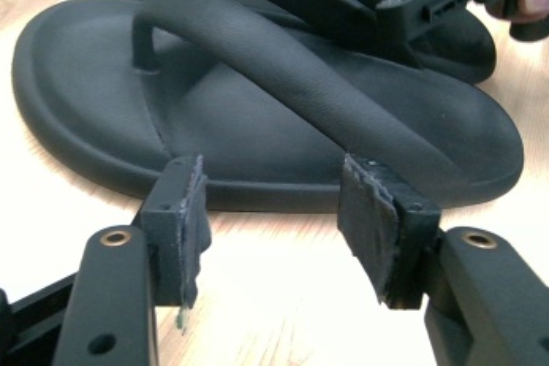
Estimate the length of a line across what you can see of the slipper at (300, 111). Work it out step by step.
Actual size ~ 29.6 cm
Edges: (12, 63), (521, 148)
Size in the image = sqrt((521 - 12)**2 + (148 - 63)**2) = 516 px
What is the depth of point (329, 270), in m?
0.167
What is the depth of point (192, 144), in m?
0.159
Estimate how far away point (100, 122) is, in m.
0.149
